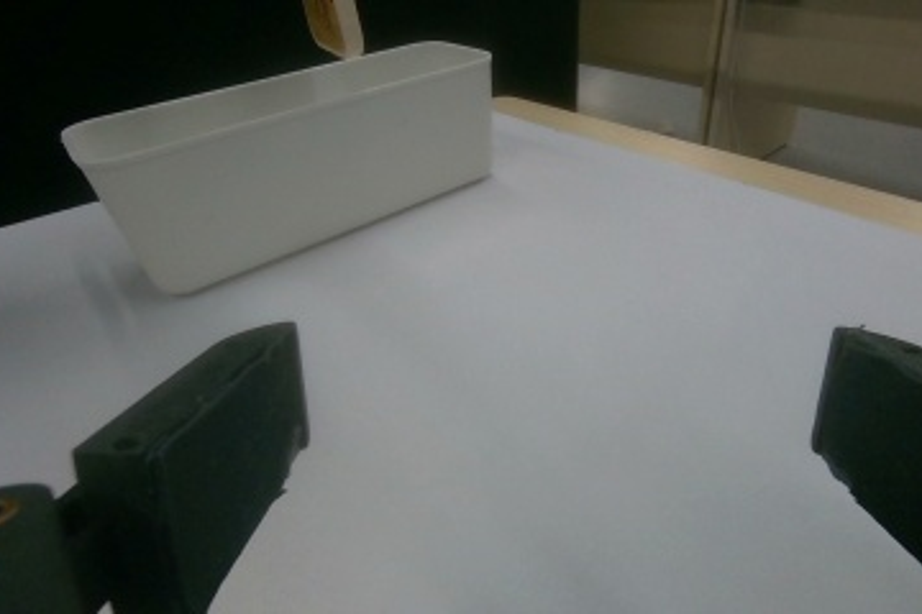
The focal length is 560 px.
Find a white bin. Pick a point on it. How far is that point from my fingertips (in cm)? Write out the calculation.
Where the fingertips would meet: at (550, 339), depth ~ 11.2 cm
White bin: at (298, 154), depth ~ 35.1 cm
Forward = object depth - fingertip depth = 35.1 - 11.2 = 23.9 cm
Right of the fingertips ~ -14.1 cm
Down from the fingertips ~ -10.3 cm
Total distance = sqrt(forward**2 + right**2 + down**2) = sqrt(23.9**2 + (-14.1)**2 + (-10.3)**2) = 29.6 cm
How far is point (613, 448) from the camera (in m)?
0.24
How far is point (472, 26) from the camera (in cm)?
124.3
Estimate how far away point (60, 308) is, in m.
0.35
